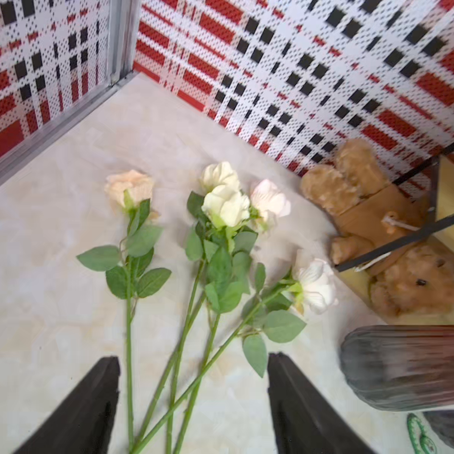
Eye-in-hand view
left or right the green flower stem at column 280, row 289:
right
TCP to the green flower stem at column 280, row 289 along tool axis (centimeters):
25
